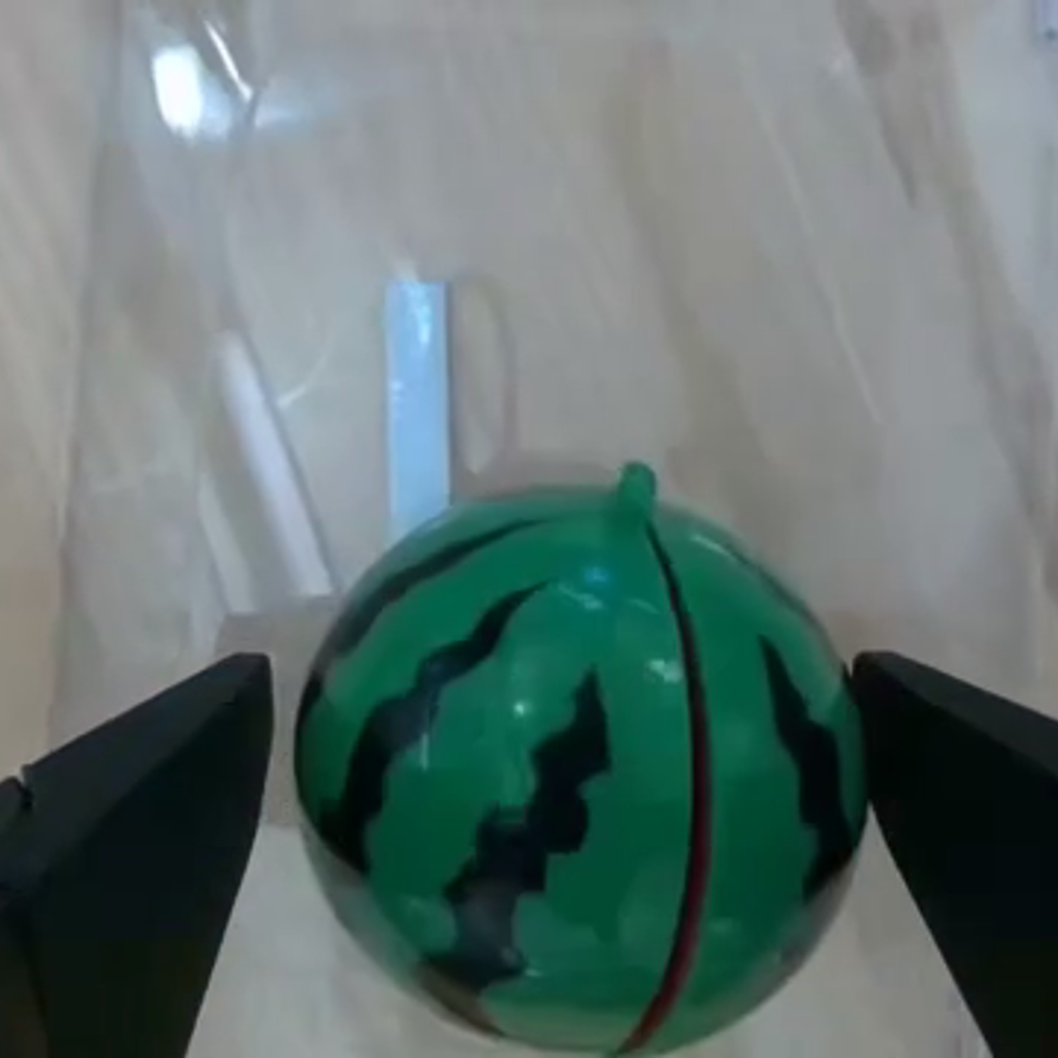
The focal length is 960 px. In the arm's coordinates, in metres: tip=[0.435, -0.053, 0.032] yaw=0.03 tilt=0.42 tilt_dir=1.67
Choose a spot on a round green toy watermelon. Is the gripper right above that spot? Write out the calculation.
Round green toy watermelon: at (577, 736)
Spot straight below the gripper: (571, 703)
Gap right in the picture: about -0.001 m
Gap up in the picture: about 0.000 m
Picture right, in the arm's axes = (cos(yaw), sin(yaw)) = (cos(0.03), sin(0.03)) = (1.000, 0.030)
Picture up, in the arm's axes = (-sin(yaw), cos(yaw)) = (-0.030, 1.000)
Move = gap right * picture right + gap up * picture up = -0.001 * (1.000, 0.030) + 0.000 * (-0.030, 1.000) = (-0.001, 0.000) m
Target = tip + move = (0.435, -0.053) + (-0.001, 0.000) = (0.434, -0.053) m
Distance to move = sqrt((-0.001)^2 + 0.000^2) = 0.001 m
Lined up (within 0.02 m)? 0.001 < 0.02, so yes
